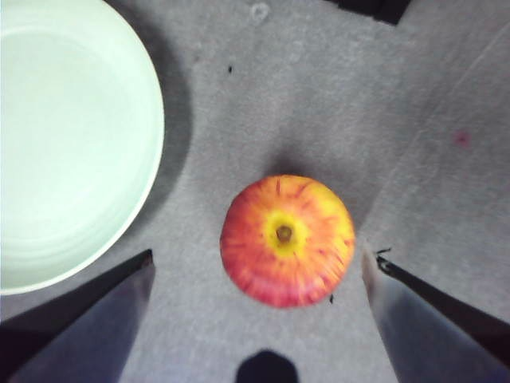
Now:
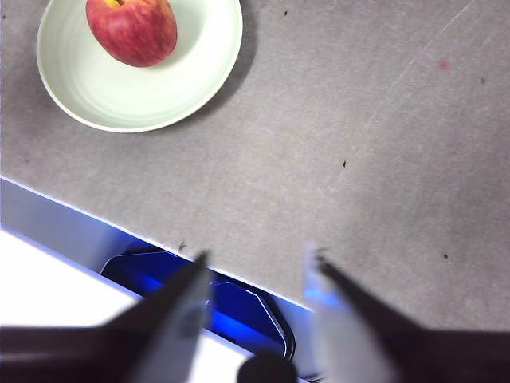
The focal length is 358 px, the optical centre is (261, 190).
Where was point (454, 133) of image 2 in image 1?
[480, 242]
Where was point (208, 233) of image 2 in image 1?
out of view
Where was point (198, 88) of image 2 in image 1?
[112, 201]
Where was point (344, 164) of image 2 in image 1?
[330, 297]
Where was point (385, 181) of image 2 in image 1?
hidden
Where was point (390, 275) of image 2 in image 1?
out of view
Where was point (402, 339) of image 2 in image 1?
on the gripper
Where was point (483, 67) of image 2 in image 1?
out of view
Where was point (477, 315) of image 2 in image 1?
out of view
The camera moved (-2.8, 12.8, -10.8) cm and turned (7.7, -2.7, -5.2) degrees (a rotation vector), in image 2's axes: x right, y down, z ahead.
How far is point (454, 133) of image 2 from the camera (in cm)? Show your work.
Same point in image 1: (480, 242)
Lens distortion: small
Without the rotation = (480, 242) rotated by (-7.7, 2.7, 5.2) degrees = (504, 317)
Parallax in y = 317 - 133 = 184 px
Pixels from centre = 317 - 190 = 127 px
Depth = (focal length · move down - pixels from centre · move ahead) / parallax = (358 · 12.8 - 127 · (-10.8)) / 184 = (4582.4 - (-1371.6)) / 184 = 5954 / 184 = 32.4 cm
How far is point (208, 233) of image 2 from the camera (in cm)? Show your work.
Same point in image 1: out of view, so can't triangulate
Estimated depth ≈ 32.2 cm
